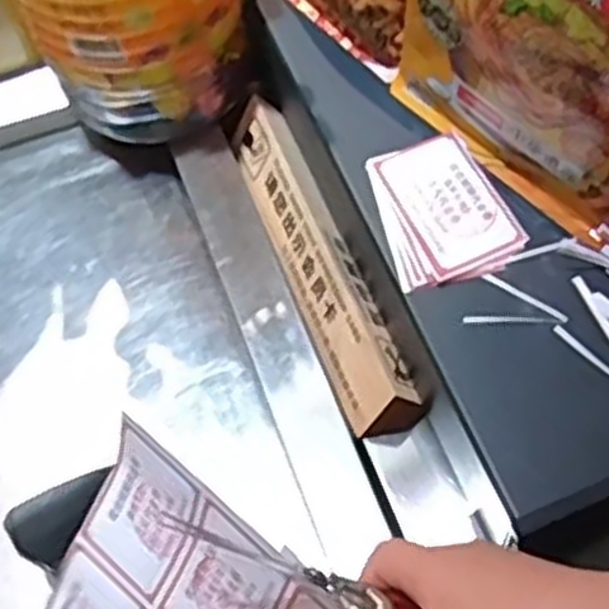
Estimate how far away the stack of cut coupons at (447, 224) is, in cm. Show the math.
Edge pixels: (429, 139), (471, 277)
Physical size ≈ 8.7 cm
Size in pixels = √((471 - 429)² + (277 - 139)²) = 144 px
Focal length ≈ 920 px
Depth = focal length · physical size / size in pixels = 920 · 8.7 / 144 = 55.6 cm
